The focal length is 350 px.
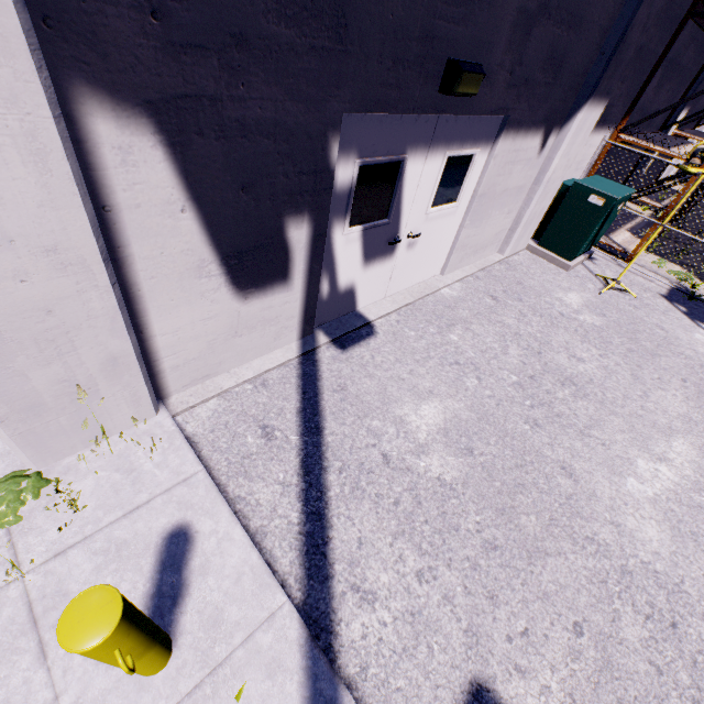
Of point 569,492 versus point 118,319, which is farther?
point 569,492

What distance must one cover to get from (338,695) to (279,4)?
14.2ft

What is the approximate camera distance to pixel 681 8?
20.7 ft

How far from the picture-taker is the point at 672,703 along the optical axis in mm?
2590

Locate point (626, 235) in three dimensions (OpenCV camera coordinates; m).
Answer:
(7.33, -3.10, 9.40)

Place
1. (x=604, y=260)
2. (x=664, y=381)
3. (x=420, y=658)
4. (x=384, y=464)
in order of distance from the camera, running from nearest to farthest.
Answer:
(x=420, y=658), (x=384, y=464), (x=664, y=381), (x=604, y=260)

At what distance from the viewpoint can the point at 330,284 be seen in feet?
14.4

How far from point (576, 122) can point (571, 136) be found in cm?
21

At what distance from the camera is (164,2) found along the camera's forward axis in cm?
184

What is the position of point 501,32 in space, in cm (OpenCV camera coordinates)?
(154, -329, 363)

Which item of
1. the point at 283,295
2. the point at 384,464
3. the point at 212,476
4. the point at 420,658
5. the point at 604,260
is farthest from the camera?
the point at 604,260

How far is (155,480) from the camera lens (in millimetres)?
2914

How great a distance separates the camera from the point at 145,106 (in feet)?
6.71

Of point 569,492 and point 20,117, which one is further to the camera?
point 569,492

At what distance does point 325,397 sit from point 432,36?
3.57 m

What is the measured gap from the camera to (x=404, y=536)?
309 centimetres

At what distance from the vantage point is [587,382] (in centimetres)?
507

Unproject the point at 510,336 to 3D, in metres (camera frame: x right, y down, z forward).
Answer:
(2.50, -0.25, 5.54)

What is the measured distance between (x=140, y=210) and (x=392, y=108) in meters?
2.40

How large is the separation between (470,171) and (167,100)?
4.13 m

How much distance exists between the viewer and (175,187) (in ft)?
7.94

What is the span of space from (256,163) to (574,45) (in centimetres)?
498

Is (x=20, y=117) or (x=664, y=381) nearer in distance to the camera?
(x=20, y=117)
